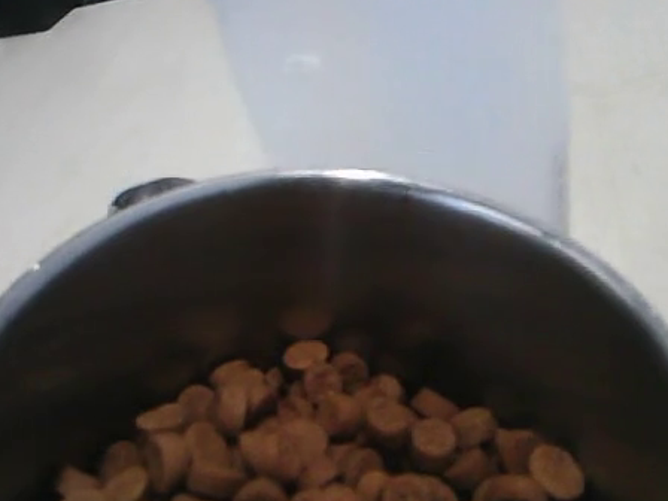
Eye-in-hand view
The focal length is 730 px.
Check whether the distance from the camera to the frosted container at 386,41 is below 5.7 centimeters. no
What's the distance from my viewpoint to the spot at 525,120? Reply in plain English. Along the camera's viewing axis, the spot at 525,120 is 14.1 centimeters out.
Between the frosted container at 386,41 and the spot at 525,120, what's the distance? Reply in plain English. The direct distance between the frosted container at 386,41 and the spot at 525,120 works out to 3.1 centimeters.
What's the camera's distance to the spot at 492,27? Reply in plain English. Relative to the camera, the spot at 492,27 sits at a depth of 13.1 centimeters.
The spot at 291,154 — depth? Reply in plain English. The z-distance from the camera to the spot at 291,154 is 15.3 centimeters.
